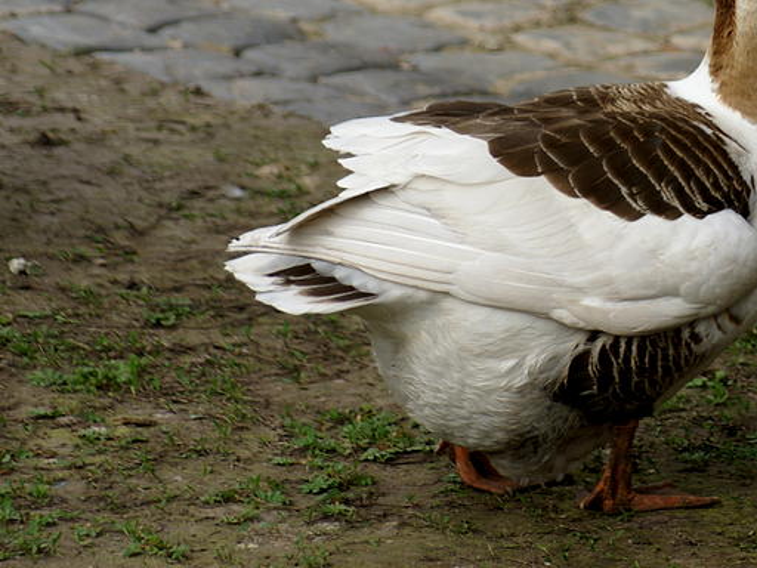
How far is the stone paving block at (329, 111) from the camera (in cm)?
1103.9
